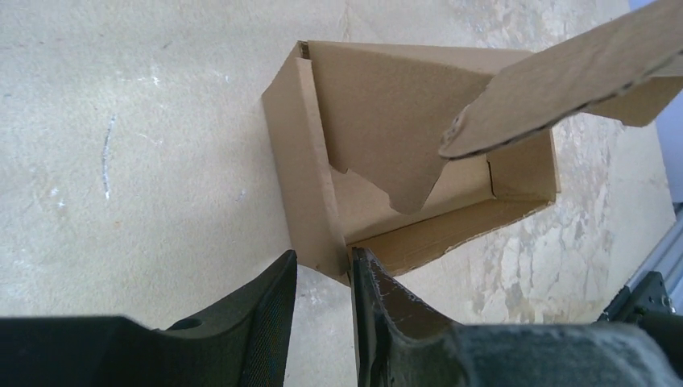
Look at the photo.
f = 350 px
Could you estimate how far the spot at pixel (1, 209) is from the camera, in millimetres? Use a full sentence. The range from the camera to the spot at pixel (1, 209) is 126mm.
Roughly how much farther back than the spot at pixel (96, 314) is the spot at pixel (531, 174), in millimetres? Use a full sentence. Taking the spot at pixel (96, 314) as the reference, the spot at pixel (531, 174) is farther away by 111mm.
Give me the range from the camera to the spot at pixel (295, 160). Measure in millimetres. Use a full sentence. Measured from the camera, the spot at pixel (295, 160) is 159mm away.
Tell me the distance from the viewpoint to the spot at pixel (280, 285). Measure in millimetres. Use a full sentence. Judging by eye, the spot at pixel (280, 285) is 103mm from the camera.
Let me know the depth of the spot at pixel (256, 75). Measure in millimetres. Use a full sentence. Measured from the camera, the spot at pixel (256, 75) is 182mm away.
